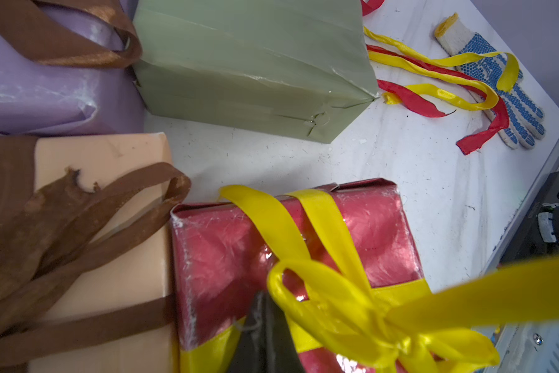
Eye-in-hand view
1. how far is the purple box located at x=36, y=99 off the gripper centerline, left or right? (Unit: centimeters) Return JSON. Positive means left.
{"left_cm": 10}
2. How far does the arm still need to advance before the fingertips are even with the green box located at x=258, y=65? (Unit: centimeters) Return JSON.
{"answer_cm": 10}
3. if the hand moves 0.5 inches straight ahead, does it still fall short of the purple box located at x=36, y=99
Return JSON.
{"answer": true}
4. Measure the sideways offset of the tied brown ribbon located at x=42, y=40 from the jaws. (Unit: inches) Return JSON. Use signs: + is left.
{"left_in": 4}
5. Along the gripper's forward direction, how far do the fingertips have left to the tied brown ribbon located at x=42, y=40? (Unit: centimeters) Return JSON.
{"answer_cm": 4}
